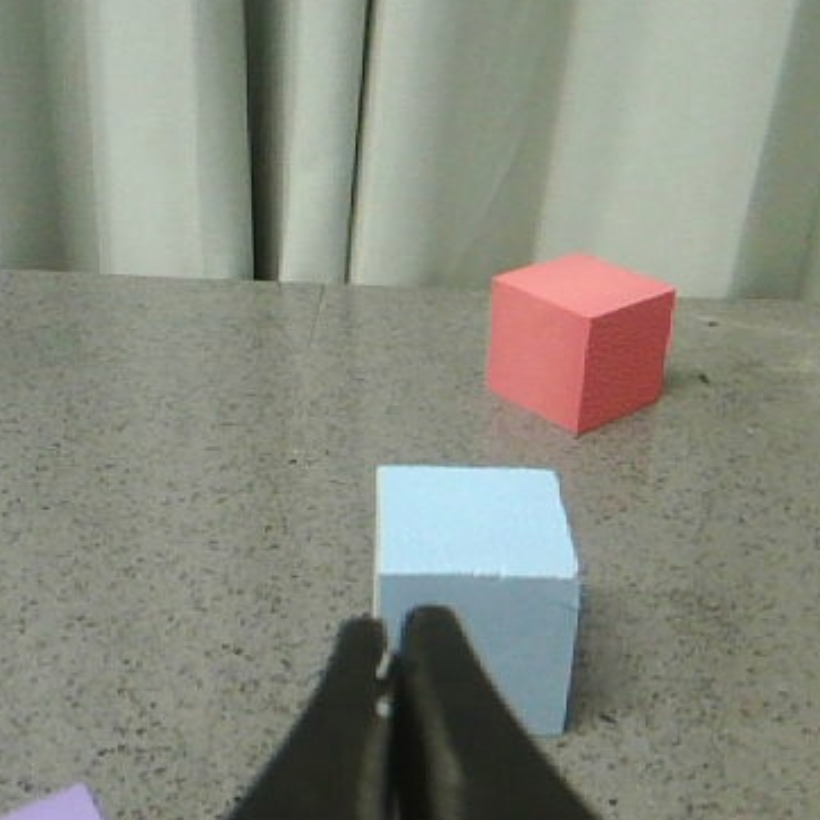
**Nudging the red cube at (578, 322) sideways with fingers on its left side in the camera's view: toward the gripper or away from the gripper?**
Away from the gripper.

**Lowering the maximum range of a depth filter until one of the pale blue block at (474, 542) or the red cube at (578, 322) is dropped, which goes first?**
The red cube.

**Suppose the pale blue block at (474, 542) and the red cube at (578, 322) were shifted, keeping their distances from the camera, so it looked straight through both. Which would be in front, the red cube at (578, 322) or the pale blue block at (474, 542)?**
The pale blue block.

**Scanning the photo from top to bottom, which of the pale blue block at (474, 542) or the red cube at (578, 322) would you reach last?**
The pale blue block.

